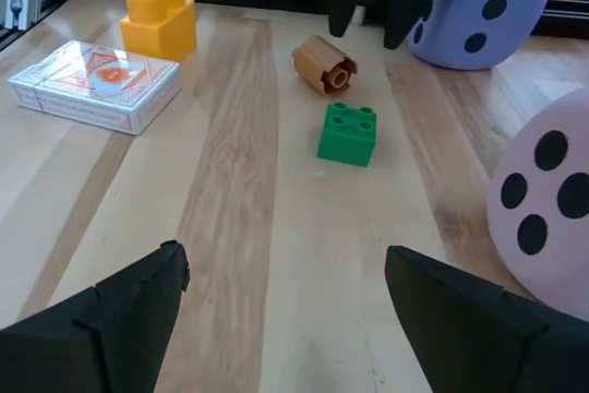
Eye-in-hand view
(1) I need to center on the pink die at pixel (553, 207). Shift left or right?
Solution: Going by the photo, right.
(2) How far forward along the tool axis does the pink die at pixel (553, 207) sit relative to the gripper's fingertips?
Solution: 0.036 m or so.
